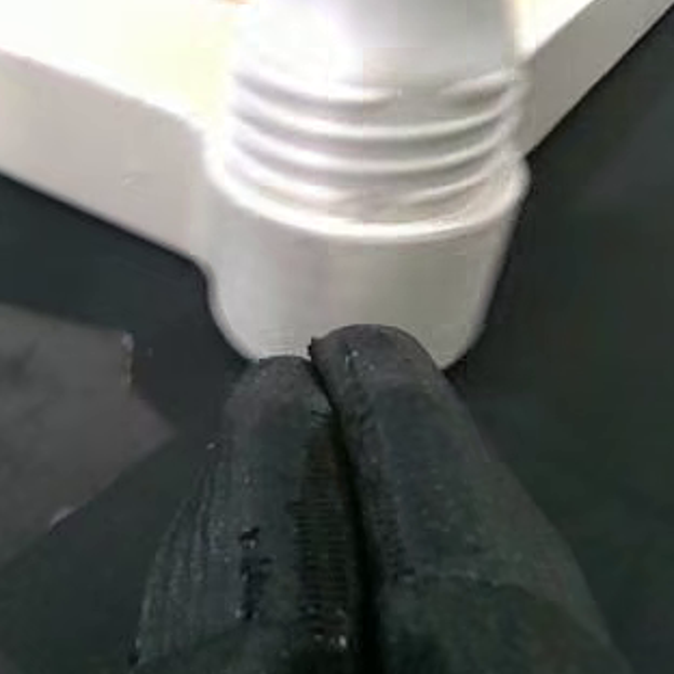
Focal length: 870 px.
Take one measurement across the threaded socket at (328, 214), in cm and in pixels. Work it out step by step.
Physical size ~ 5.0 cm
Edges: (208, 213), (513, 218)
Size in the image = sqrt((513 - 208)**2 + (218 - 213)**2) = 305 px
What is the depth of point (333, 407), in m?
0.083
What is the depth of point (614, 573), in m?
0.120
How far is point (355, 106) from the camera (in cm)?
12.0
